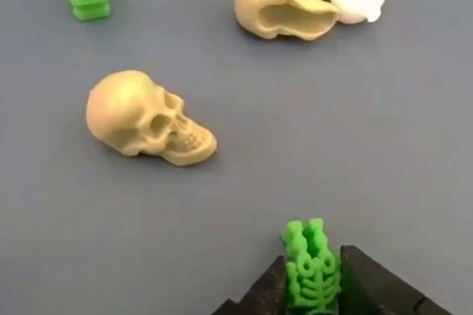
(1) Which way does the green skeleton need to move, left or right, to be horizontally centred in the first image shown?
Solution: left
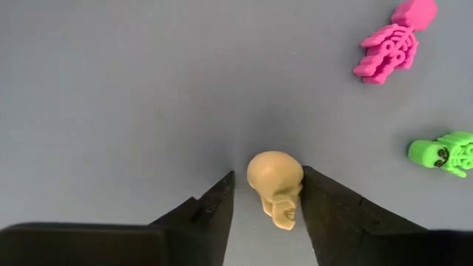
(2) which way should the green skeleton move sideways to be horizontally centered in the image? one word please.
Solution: left
